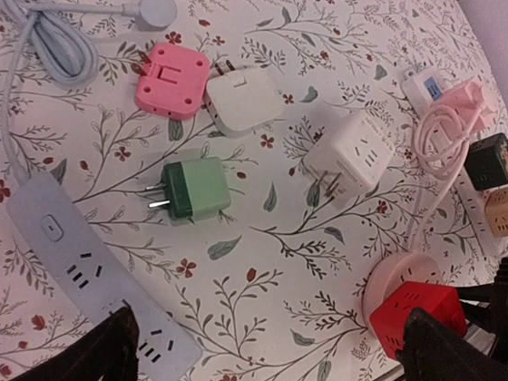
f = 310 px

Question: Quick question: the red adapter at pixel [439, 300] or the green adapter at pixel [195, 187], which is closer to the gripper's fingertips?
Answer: the green adapter

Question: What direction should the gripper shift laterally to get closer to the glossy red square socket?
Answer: left

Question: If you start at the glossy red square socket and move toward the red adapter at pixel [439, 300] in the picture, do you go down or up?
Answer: down

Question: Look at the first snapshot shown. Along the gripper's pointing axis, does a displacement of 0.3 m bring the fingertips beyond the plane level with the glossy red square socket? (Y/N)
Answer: Y

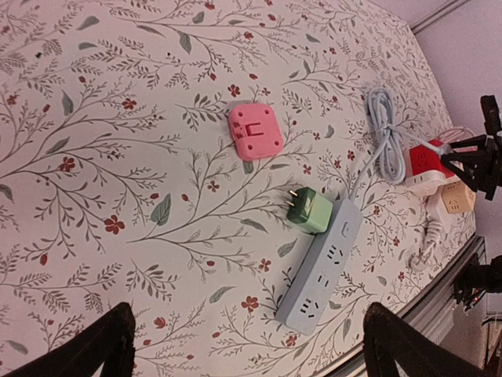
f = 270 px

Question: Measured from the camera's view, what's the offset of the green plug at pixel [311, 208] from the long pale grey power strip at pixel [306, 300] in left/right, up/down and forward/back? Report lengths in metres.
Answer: right 0.008 m, then up 0.099 m, then forward 0.027 m

